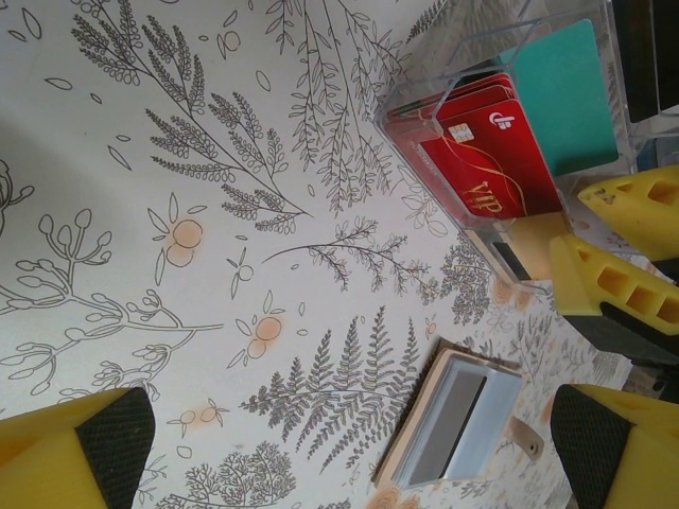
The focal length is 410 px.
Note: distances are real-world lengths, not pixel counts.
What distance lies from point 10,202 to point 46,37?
0.045 m

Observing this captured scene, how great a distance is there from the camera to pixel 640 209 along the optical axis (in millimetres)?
180

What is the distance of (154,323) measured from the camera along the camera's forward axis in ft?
0.484

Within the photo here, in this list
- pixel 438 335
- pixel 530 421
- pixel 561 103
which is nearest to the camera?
pixel 561 103

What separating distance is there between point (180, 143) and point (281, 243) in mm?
57

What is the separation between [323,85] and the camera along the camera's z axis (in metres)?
0.165

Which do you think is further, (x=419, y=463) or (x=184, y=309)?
(x=419, y=463)

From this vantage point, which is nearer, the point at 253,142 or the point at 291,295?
the point at 253,142

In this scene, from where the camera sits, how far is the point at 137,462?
8.8 cm

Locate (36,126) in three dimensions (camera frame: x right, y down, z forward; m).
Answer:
(-0.083, -0.035, 0.111)

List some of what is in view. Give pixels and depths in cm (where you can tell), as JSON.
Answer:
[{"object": "clear slotted stand", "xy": [425, 95]}, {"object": "red credit card", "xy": [500, 160], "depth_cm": 19.2}]

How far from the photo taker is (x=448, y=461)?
314 millimetres

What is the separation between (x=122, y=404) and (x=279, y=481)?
0.158 metres

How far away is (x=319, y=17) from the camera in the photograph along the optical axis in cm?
15.6

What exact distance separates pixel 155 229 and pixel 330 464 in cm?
17.3

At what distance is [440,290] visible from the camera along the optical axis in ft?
0.859

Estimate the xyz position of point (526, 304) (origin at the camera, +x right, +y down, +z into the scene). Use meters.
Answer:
(0.159, 0.043, 0.357)

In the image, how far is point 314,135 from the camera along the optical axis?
0.555 ft
